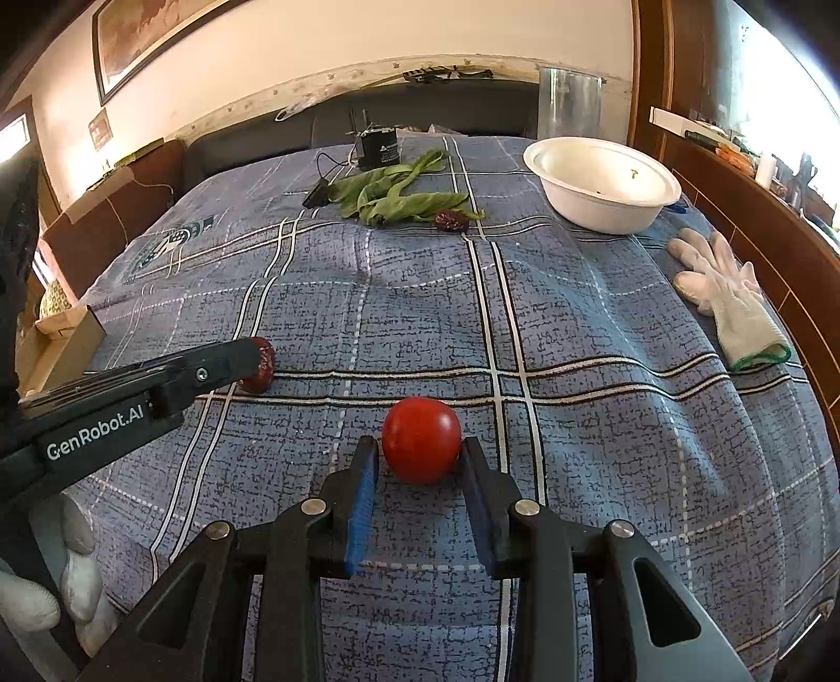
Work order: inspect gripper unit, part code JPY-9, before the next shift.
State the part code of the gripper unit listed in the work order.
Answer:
JPY-9
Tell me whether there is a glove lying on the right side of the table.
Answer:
Yes, there is.
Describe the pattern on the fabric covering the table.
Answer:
The blue fabric has black and white stripes crossing in a plaid pattern.
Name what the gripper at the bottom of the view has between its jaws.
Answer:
A round red tomato
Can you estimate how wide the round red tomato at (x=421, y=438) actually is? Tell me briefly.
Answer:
My estimate is 3 cm.
